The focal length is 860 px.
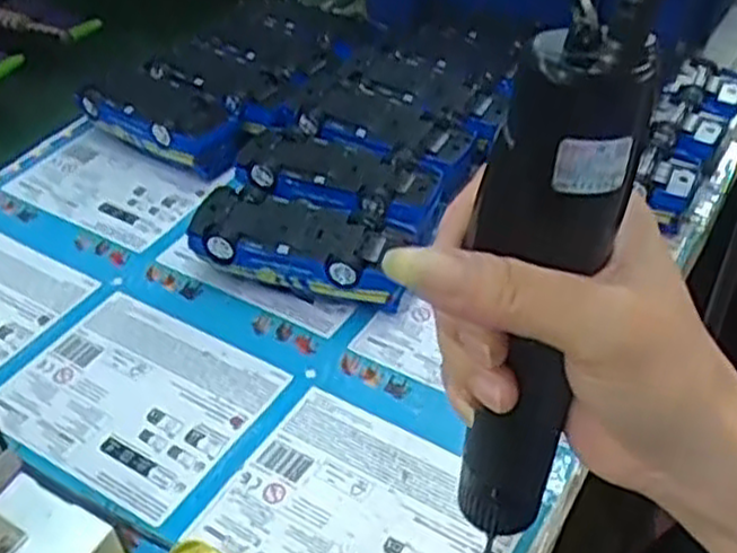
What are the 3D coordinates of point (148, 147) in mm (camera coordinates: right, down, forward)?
(-153, -90, 596)

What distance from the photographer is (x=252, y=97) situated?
23.88 inches

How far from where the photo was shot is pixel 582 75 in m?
0.222

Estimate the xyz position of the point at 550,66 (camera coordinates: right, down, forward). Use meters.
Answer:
(0.048, -0.056, 0.227)

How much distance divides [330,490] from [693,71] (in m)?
0.408

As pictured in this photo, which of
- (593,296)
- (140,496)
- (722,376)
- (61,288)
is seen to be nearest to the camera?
(593,296)

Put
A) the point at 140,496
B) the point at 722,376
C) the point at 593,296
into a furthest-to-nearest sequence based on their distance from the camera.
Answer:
the point at 140,496 → the point at 722,376 → the point at 593,296

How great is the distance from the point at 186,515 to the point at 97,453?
6.2cm

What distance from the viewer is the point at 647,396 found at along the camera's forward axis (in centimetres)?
25.3

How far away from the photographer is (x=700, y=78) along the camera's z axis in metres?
0.611

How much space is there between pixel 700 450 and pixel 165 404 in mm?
281

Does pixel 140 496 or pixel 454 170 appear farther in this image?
pixel 454 170

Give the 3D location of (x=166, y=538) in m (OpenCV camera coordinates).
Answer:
(-0.091, 0.118, 0.387)

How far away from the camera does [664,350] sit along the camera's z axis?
0.248 metres

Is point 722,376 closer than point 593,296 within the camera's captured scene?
No

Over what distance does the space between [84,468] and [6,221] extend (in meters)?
0.224

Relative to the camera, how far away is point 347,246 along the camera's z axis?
1.593ft

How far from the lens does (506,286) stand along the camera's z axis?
0.247 m

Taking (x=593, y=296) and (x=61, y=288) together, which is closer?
(x=593, y=296)

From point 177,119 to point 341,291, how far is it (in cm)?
19.4

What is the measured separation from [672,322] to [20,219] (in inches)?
17.96

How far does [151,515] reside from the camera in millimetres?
403

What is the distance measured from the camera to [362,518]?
39.7 centimetres
